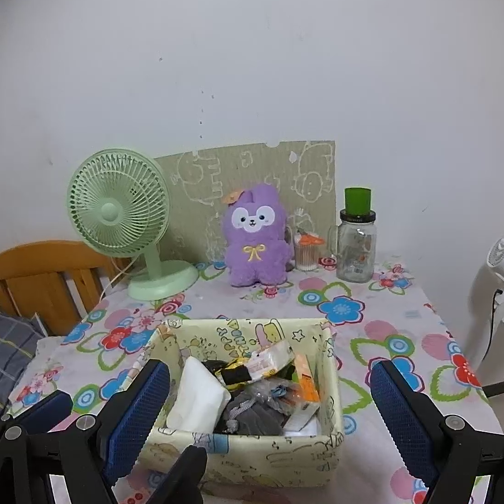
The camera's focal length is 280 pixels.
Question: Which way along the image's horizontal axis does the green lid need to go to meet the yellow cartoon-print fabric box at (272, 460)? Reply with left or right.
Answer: left

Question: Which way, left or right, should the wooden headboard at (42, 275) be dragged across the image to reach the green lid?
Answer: right

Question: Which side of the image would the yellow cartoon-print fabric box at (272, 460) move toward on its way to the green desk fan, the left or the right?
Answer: left

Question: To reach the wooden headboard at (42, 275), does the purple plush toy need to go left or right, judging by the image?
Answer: left

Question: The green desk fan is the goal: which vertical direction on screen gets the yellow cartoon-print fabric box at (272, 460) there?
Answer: up

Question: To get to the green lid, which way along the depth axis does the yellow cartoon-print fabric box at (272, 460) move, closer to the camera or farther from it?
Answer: farther

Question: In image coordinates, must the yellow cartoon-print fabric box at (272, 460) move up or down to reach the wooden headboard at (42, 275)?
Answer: up

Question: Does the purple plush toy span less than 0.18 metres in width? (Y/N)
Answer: Y

